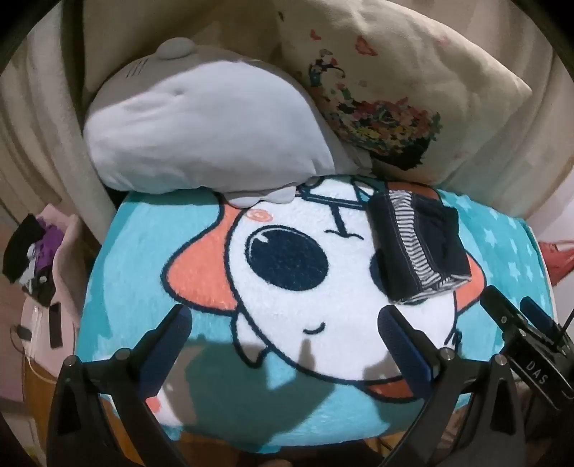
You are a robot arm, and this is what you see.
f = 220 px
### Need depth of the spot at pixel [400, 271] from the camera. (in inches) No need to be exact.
10

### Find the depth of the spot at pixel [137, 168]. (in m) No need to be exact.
0.24

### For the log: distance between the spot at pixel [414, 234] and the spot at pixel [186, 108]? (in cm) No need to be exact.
33

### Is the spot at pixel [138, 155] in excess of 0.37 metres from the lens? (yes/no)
No.

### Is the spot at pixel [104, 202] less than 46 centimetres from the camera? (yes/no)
Yes.

